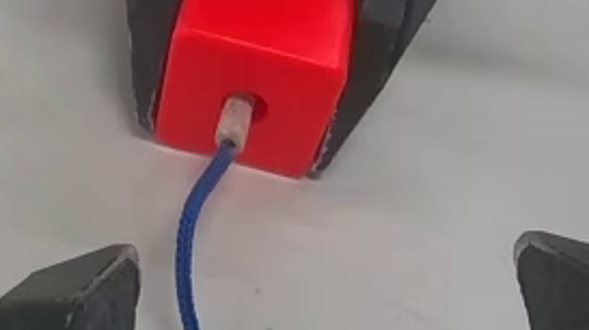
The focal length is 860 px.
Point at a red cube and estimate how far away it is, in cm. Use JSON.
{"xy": [266, 18], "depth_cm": 14.3}
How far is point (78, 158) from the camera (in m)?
0.148
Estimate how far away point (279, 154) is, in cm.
15.4
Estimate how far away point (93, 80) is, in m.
0.159
